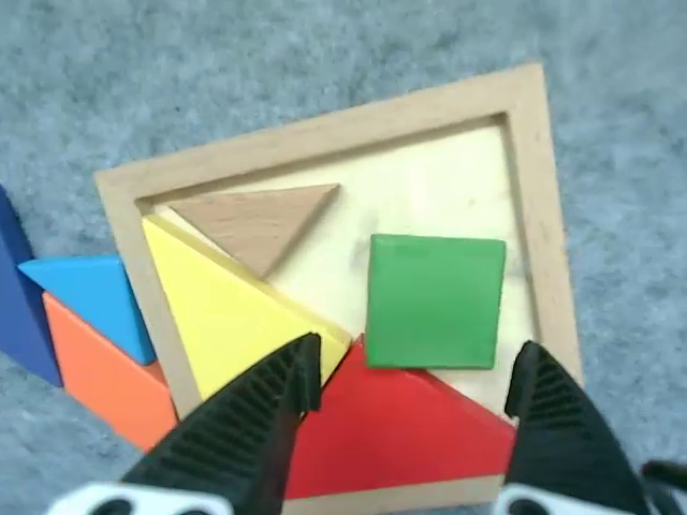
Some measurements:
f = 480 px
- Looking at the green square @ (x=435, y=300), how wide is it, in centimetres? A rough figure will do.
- About 3 cm.
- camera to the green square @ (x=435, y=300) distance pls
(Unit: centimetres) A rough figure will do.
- About 13 cm.
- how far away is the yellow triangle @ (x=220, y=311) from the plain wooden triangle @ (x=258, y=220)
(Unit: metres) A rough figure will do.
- About 0.03 m.
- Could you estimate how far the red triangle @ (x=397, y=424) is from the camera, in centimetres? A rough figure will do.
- About 14 cm.
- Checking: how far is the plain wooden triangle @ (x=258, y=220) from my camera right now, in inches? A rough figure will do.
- About 5 in.
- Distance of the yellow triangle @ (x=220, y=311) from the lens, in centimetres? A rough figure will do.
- About 14 cm.
